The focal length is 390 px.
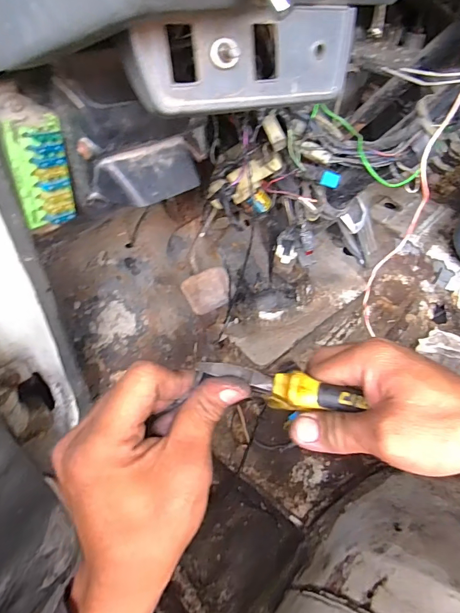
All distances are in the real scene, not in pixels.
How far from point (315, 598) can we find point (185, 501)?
0.175 meters

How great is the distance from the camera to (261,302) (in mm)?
655

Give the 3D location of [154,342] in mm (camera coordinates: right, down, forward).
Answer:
(-102, 45, 618)

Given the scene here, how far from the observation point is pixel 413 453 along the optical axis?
0.216 metres

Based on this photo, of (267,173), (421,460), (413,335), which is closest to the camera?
(421,460)

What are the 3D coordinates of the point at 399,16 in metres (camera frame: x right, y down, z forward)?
(0.194, -0.334, 0.380)

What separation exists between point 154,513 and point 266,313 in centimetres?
44.9

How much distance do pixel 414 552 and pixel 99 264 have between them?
526mm

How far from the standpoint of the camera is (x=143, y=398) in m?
0.233

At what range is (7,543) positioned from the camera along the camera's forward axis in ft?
1.307

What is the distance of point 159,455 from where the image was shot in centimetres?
24.1

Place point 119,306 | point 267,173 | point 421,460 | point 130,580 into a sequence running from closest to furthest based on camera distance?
point 421,460 < point 130,580 < point 267,173 < point 119,306

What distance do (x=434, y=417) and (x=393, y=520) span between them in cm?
17.9

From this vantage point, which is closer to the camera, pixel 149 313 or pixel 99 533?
pixel 99 533

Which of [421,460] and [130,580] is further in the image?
[130,580]

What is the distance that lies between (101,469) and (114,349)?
381mm

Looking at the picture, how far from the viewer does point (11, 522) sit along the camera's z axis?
40.3 centimetres

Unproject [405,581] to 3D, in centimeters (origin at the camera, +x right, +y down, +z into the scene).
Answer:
(12.1, 18.1, 27.9)

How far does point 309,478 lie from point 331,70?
474mm

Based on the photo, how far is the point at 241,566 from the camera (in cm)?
51.2

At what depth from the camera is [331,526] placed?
41.0 centimetres

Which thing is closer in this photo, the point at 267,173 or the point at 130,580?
the point at 130,580

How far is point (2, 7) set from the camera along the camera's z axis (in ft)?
0.656
